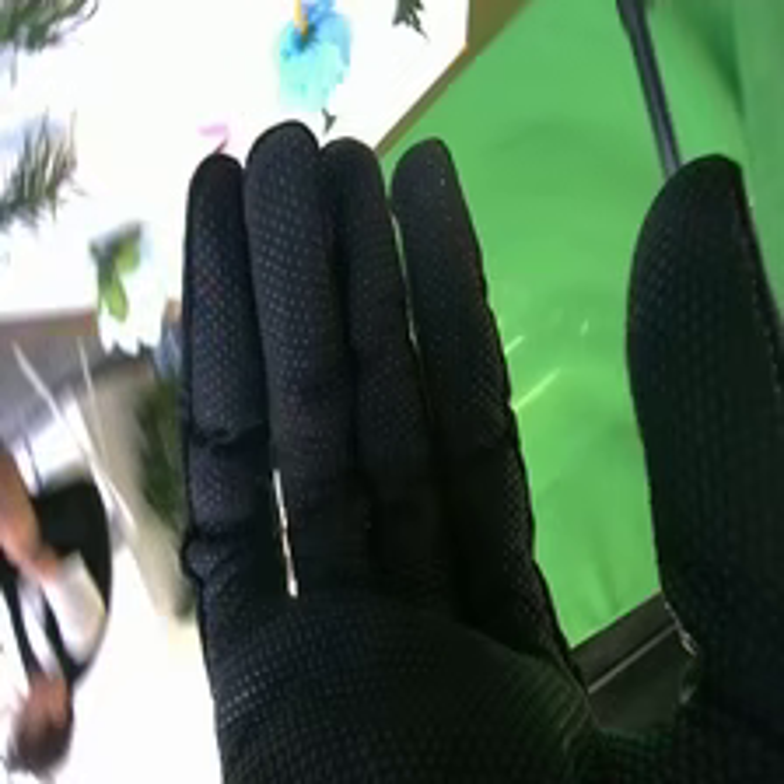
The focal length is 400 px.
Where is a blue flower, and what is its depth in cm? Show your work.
Pixel: (313, 61)
Opposite edges: (281, 61), (348, 61)
Span in pixels = 348 - 281 = 67 px
True span ≈ 3.6 cm
Depth = focal length · true span / span in pixels = 400 · 3.6 / 67 = 21.5 cm
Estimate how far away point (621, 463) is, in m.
1.396
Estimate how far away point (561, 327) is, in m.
1.373
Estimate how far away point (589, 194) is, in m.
1.272
